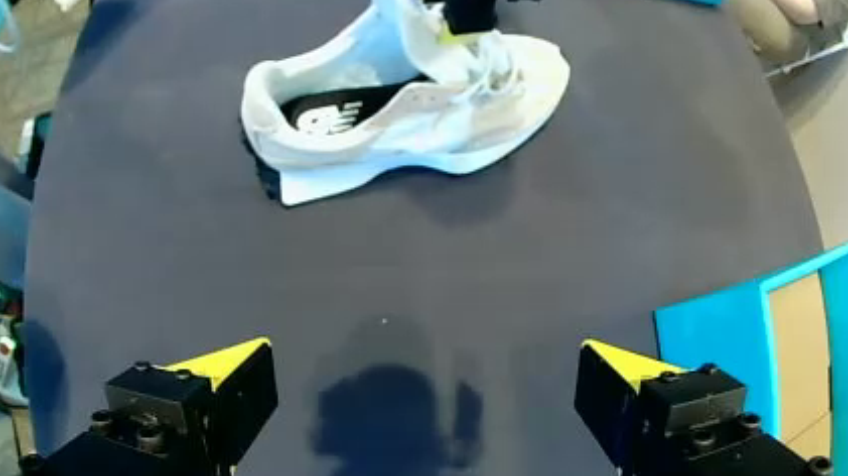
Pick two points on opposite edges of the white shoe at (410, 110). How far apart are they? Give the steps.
Physical span ≈ 14.7 cm
Endpoints: (353, 24), (451, 172)
Span in pixels = √((451 − 353)² + (172 − 24)²) = 178 px
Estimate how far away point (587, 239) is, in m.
0.366
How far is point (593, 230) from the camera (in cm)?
36.9
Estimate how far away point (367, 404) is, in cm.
30.4
